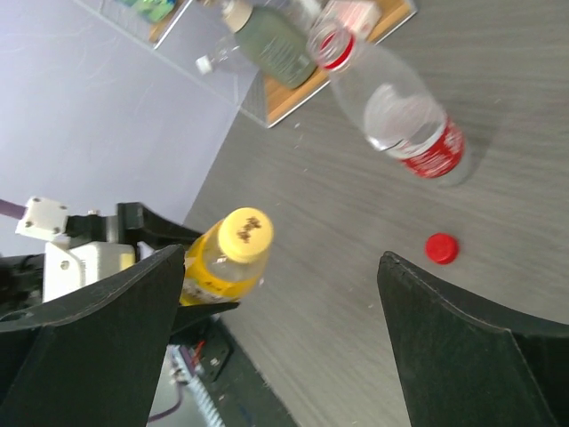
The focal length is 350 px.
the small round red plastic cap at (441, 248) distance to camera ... 0.351 m
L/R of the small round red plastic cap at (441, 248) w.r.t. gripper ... right
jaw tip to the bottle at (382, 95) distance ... 0.171 m
